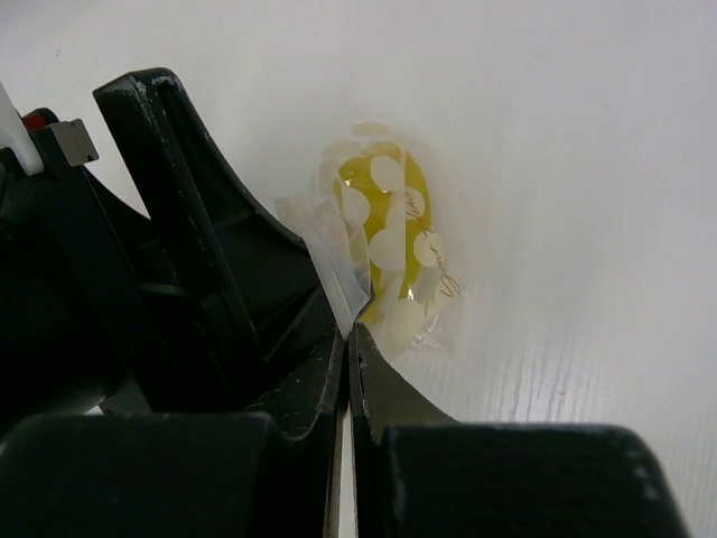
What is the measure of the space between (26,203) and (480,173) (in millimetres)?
217

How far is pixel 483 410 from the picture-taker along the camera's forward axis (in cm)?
22.6

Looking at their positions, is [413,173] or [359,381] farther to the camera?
[413,173]

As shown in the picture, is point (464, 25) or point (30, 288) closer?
point (30, 288)

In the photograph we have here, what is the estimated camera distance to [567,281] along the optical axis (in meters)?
0.233

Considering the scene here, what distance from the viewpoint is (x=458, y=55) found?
0.270 metres

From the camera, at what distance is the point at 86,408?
11.5 centimetres

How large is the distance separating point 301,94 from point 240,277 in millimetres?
191

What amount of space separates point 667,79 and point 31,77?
0.420m

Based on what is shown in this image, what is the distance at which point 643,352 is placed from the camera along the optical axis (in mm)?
221

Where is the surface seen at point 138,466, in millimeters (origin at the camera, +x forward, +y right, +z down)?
(31, -16, 14)

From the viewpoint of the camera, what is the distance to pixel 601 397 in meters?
0.219

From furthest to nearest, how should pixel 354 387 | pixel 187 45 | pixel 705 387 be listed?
pixel 187 45
pixel 705 387
pixel 354 387

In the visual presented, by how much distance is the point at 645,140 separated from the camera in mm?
242

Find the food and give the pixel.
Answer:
[364, 185]

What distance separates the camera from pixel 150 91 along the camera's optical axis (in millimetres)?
95

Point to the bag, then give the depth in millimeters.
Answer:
(431, 319), 237 millimeters

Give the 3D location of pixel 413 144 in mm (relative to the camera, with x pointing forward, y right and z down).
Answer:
(262, 33, -77)

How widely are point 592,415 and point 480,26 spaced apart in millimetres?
235
